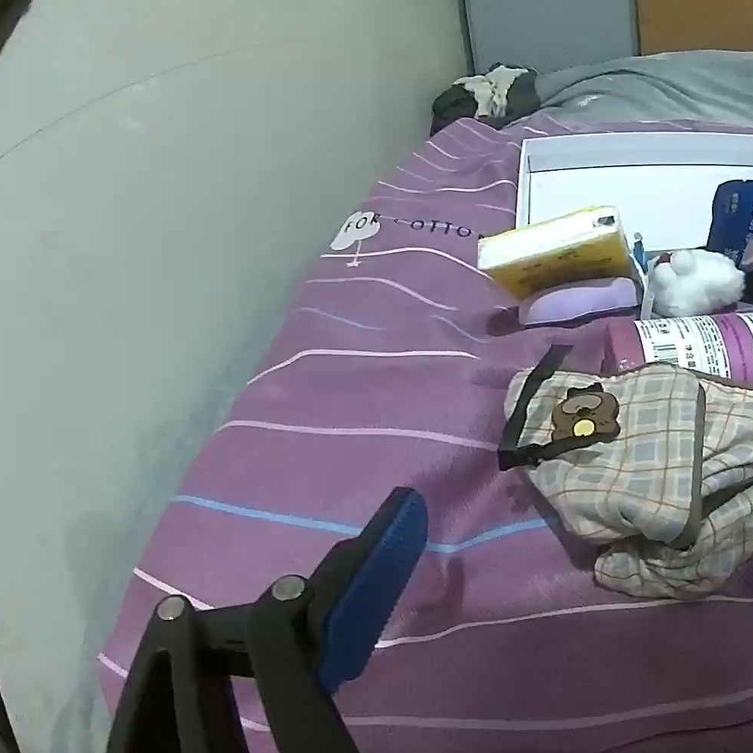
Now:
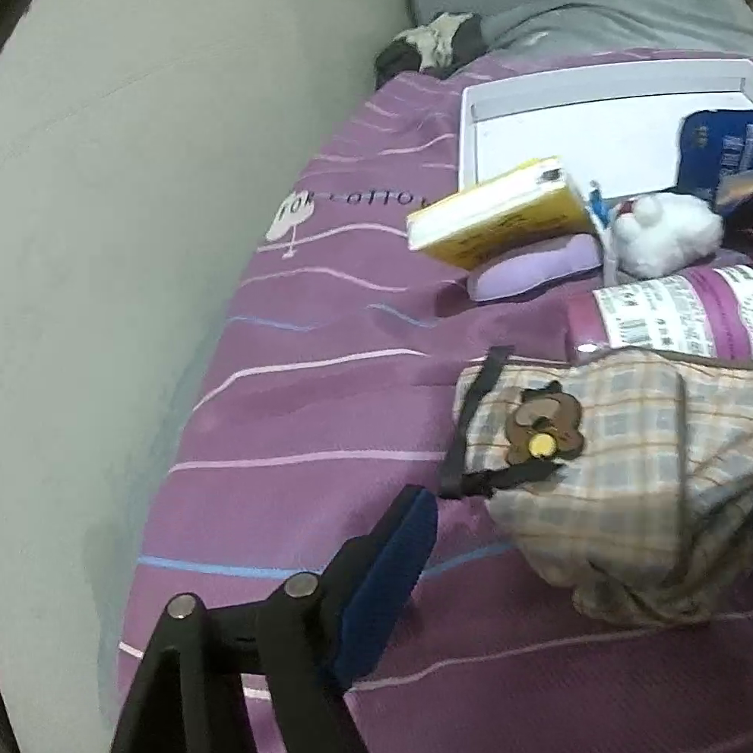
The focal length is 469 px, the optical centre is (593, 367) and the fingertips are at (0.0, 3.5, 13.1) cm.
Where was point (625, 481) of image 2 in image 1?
[652, 457]
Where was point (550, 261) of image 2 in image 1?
[596, 295]
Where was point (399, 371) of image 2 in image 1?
[458, 370]
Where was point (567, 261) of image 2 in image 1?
[611, 297]
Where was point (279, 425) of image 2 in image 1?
[339, 401]
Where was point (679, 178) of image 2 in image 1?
[710, 239]
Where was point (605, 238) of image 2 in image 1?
[644, 283]
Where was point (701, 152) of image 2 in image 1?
[732, 216]
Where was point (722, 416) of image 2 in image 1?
[735, 416]
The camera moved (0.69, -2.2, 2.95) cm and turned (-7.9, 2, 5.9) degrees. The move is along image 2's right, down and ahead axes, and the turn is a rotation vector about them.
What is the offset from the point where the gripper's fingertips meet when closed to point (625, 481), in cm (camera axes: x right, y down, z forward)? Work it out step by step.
Same point in image 1: (652, 457)
Lens distortion: small
Without the rotation = (652, 457) rotated by (7.9, -2, -5.9) degrees = (640, 386)
Parallax in y = 386 - 481 = -95 px
Pixels from centre = 386 - 367 = 19 px
Depth = (focal length * move down - pixels from centre * move ahead) / parallax = (469 * (-2.2) - 19 * 2.95) / (-95) = (-1031.8 - 56.05) / (-95) = -1087.85 / (-95) = 11.5 cm
Right of the camera = (x - centre x) * depth / focal length = (625 - 593) * 11.5 / 469 = 0.8 cm
Down from the camera = (y - centre y) * depth / focal length = (481 - 367) * 11.5 / 469 = 2.8 cm
From the fingertips = (right, down, depth) - fingertips = (0.8, 2.8, 11.5) - (0.0, 3.5, 13.1) = (0.8, -0.7, -1.6) cm
Is that point where the fingertips would close? maybe
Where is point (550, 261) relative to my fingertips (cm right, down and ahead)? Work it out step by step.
Same point in image 1: (596, 295)
Lens distortion: small
Without the rotation = (596, 295) rotated by (7.9, -2, -5.9) degrees = (568, 228)
Parallax in y = 228 - 261 = -33 px
Pixels from centre = 228 - 367 = -139 px
Depth = (focal length * move down - pixels from centre * move ahead) / parallax = (469 * (-2.2) - (-139) * 2.95) / (-33) = (-1031.8 - (-410.05)) / (-33) = -621.75 / (-33) = 18.8 cm
Right of the camera ≈ -1.8 cm
Down from the camera ≈ -4.4 cm
From the fingertips = (right, down, depth) - fingertips = (-1.8, -4.4, 18.8) - (0.0, 3.5, 13.1) = (-1.8, -7.9, 5.7) cm
Is that point where the fingertips would close? no
